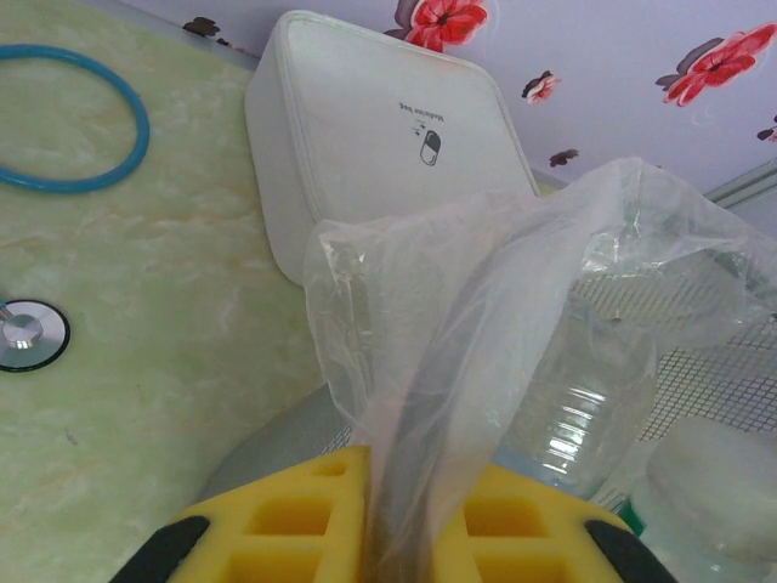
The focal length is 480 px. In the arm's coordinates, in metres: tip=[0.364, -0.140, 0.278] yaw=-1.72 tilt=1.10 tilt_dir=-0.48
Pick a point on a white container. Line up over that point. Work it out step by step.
White container: pixel (378, 135)
Going straight down, the gripper lands at: (394, 440)
Offset right in the picture ≈ 0.083 m (measured in the arm's xy plane; from this camera angle, the point appears left of the landing spot)
Offset up in the picture ≈ 0.275 m
Picture right, in the arm's axes = (cos(yaw), sin(yaw)) = (cos(-1.72), sin(-1.72)) = (-0.149, -0.989)
Picture up, in the arm's axes = (-sin(yaw), cos(yaw)) = (0.989, -0.149)
Move = offset right * picture right + offset up * picture up = 0.083 * (-0.149, -0.989) + 0.275 * (0.989, -0.149) = (0.260, -0.123) m
Goal = tip + move = (0.364, -0.140) + (0.260, -0.123) = (0.624, -0.263) m
Length of the move = sqrt(0.260^2 + (-0.123)^2) = 0.288 m
Lined up before the move (within 0.02 m)? 0.288 >= 0.02, so no
